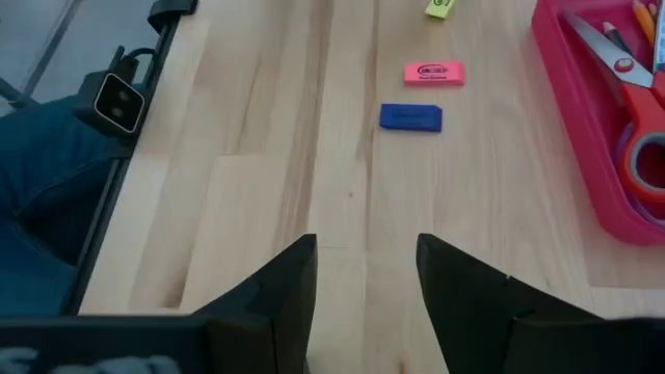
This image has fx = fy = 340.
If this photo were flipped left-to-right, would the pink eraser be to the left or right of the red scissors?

Right.

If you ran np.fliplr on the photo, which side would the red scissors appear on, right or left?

Left.

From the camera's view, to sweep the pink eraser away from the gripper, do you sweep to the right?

Yes.

